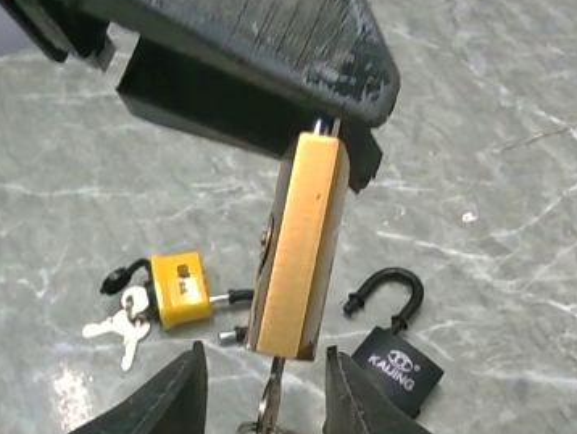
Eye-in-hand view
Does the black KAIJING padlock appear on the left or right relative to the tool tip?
Right.

